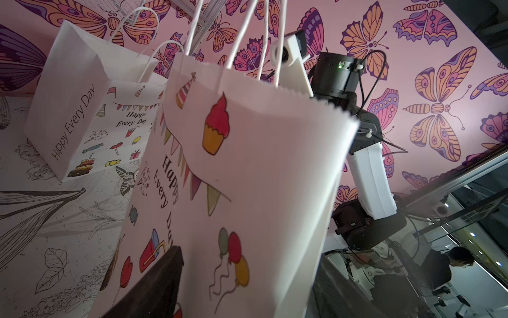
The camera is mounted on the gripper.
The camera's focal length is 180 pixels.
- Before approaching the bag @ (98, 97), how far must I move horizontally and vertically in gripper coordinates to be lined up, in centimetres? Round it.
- It's 26 cm to the left and 3 cm up.
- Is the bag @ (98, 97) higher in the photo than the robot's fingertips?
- Yes.
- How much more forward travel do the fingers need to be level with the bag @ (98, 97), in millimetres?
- 261 mm ahead.
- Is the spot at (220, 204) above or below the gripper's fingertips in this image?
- In the image, the spot at (220, 204) is above the gripper's fingertips.
